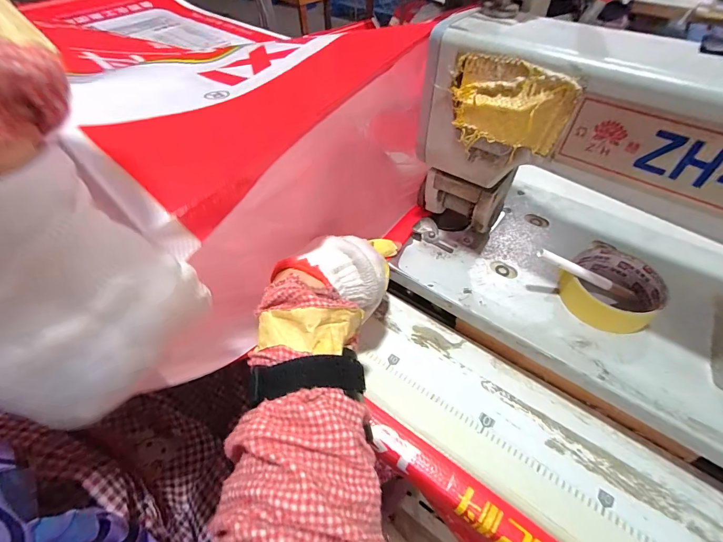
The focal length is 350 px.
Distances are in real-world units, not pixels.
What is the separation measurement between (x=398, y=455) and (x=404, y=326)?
13.0 cm

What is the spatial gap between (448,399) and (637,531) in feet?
0.533

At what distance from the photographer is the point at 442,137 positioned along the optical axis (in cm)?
32.1

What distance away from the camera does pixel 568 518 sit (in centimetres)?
26.8

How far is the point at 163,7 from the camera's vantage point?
932 mm

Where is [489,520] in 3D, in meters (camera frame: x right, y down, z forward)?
(0.097, 0.190, 0.267)

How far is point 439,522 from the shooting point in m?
0.867

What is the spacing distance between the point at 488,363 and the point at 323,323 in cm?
20.9

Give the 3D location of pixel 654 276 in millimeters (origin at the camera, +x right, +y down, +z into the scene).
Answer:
(273, 5, 327)

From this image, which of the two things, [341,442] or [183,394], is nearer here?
[341,442]

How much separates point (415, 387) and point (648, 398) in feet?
0.610

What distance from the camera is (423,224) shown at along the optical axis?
0.403 meters

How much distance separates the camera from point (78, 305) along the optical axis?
0.393 ft

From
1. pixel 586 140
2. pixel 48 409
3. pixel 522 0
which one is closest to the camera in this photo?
pixel 48 409

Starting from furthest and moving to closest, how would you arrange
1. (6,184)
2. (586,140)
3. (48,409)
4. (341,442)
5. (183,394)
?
(183,394)
(586,140)
(341,442)
(48,409)
(6,184)

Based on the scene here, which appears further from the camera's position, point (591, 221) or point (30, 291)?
point (591, 221)

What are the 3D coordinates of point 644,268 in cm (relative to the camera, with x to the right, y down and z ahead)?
(27.0, -0.3, 33.4)

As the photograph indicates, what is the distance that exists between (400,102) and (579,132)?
0.709 feet

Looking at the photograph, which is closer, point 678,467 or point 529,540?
point 529,540

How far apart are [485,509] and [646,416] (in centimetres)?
14.7

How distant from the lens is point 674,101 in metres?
0.206

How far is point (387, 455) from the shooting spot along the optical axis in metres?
0.301

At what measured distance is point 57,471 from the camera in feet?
0.885
